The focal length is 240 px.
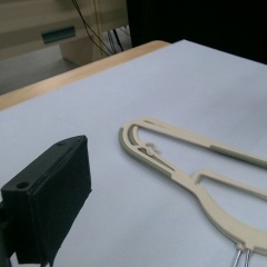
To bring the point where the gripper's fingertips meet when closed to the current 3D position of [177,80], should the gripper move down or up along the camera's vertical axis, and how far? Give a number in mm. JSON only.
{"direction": "up", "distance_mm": 117}

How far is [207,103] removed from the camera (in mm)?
424

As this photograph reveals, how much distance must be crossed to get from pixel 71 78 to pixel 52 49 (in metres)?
1.97

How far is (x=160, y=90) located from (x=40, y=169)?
1.351 ft

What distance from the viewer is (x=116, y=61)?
628 millimetres

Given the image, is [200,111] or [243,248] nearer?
[243,248]

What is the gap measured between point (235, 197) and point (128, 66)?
391 mm

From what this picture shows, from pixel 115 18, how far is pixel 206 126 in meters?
1.58

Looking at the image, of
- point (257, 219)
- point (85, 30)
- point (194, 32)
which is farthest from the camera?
point (85, 30)

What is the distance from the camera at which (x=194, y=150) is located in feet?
1.09

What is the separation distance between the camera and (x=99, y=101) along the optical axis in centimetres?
44.6

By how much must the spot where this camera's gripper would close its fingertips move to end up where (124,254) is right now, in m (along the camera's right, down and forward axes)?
(-0.033, 0.107, 0.120)

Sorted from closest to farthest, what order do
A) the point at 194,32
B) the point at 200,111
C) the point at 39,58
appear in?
the point at 200,111, the point at 194,32, the point at 39,58

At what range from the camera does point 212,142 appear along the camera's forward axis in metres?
0.34

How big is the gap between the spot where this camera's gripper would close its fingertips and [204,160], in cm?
21.8

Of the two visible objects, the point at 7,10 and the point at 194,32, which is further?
the point at 7,10

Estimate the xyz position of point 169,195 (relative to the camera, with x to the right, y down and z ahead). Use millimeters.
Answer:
(43, 72, 278)

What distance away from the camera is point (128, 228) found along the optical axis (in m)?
0.25

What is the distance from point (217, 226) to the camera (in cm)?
23.9

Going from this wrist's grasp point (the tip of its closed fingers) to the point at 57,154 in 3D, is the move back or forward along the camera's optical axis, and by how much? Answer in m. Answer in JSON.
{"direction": "back", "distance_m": 0.030}

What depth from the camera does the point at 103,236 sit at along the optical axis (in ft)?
0.81

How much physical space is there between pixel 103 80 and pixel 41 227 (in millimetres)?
463

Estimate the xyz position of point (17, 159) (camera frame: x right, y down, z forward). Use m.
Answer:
(-0.154, 0.035, 0.345)

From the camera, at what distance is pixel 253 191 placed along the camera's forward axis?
265mm

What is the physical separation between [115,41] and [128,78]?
154.3cm

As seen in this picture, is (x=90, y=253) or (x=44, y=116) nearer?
(x=90, y=253)

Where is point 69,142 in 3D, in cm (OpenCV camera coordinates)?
(-2.2, 0.3, 8.8)
